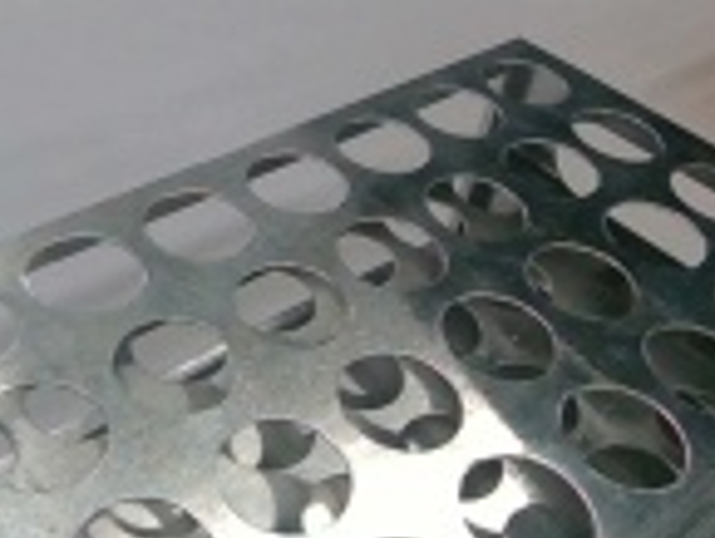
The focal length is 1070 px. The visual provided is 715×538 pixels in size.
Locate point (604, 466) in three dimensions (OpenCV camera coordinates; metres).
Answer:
(0.034, 0.028, 0.164)

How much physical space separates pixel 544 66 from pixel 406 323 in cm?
9.8

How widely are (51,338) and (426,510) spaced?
0.196ft

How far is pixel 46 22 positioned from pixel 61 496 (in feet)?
0.848

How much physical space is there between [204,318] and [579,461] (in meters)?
0.059

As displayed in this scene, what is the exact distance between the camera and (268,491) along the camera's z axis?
0.484 feet

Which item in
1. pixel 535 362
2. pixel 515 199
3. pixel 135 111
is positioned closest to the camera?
pixel 535 362

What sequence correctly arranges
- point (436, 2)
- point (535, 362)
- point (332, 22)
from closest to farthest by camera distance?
point (535, 362)
point (332, 22)
point (436, 2)

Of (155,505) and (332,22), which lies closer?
(155,505)

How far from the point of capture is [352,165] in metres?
0.204

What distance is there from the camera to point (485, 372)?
172 millimetres

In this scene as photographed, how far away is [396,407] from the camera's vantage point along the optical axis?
0.535ft

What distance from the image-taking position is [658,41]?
0.427 metres

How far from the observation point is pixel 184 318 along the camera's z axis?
167 mm

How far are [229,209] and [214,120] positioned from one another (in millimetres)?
138

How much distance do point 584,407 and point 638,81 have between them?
0.834ft

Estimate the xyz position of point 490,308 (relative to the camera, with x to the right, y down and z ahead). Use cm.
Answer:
(2.1, 0.6, 18.3)

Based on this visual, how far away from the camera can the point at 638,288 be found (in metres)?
0.194

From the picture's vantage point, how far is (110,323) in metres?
0.164

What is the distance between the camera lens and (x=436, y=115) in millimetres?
235

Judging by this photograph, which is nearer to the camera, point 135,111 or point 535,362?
point 535,362

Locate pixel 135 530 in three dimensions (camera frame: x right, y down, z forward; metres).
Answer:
(-0.029, 0.033, 0.140)

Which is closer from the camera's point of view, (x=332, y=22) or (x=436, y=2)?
(x=332, y=22)
